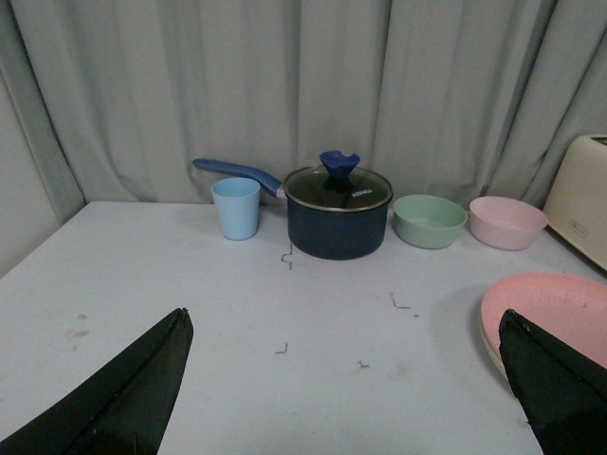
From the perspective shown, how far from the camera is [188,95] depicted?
59.8 centimetres

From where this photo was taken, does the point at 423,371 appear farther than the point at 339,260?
No

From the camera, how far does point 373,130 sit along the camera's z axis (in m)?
0.614

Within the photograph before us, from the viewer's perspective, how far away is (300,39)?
0.535m

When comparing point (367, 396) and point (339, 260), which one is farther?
point (339, 260)

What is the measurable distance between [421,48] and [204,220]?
0.444 m

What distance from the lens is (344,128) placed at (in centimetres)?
61.3

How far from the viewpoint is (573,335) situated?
0.442 metres

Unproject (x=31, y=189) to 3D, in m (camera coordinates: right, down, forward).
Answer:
(-0.429, -0.069, 0.592)

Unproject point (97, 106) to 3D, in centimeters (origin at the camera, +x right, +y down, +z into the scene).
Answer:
(-33.4, -20.5, 60.8)

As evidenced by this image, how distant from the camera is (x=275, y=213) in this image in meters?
0.706

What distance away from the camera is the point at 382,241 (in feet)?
2.082

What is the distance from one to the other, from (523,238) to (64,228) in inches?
29.91

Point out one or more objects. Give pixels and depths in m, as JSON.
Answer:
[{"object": "pink plate", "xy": [560, 314], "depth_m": 0.468}]

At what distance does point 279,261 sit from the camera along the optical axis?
0.580 meters

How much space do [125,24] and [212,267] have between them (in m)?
0.369

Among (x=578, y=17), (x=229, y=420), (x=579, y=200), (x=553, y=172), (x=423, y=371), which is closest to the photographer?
(x=229, y=420)

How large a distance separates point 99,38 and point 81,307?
0.389 metres
